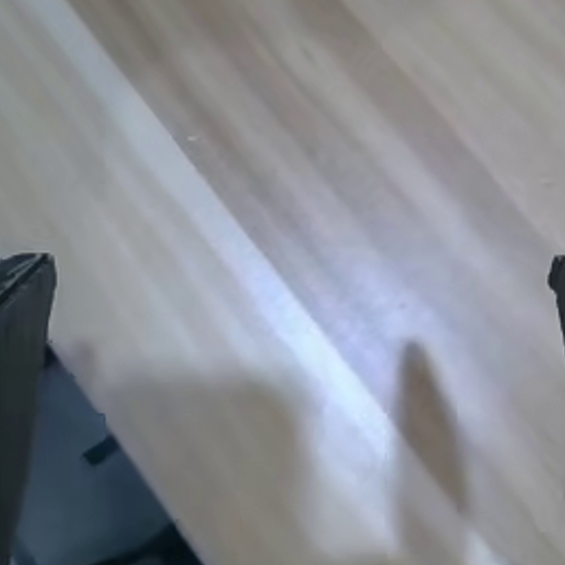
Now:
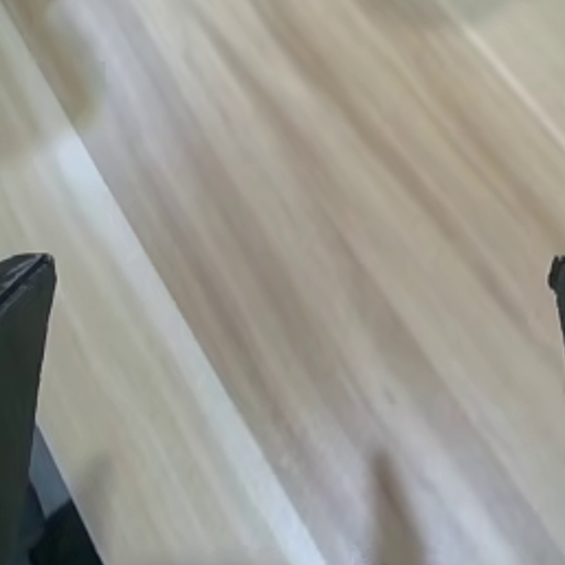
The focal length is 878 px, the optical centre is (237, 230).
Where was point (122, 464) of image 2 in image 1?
[7, 160]
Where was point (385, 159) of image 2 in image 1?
out of view
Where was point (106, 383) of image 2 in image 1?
out of view
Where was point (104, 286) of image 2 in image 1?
out of view
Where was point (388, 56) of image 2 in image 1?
out of view
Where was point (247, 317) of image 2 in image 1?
out of view
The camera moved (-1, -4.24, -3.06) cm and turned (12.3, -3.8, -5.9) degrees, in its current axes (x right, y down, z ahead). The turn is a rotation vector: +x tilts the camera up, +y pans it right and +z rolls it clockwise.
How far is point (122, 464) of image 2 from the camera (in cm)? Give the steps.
Match in image 1: (7, 160)
Lens distortion: small
With the camera's turn undone = (7, 160) rotated by (-12.3, 3.8, 5.9) degrees = (66, 329)
Shift in y = 329 - 464 = -135 px
Pixels from centre = 329 - 230 = 99 px
Depth = (focal length * move down - pixels from centre * move ahead) / shift = (878 * (-4.24) - 99 * (-3.06)) / (-135) = (-3722.72 - (-302.94)) / (-135) = -3419.78 / (-135) = 25.3 cm
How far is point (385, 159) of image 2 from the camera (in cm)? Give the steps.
Match in image 1: out of view, so can't triangulate
Depth ~ 28.9 cm
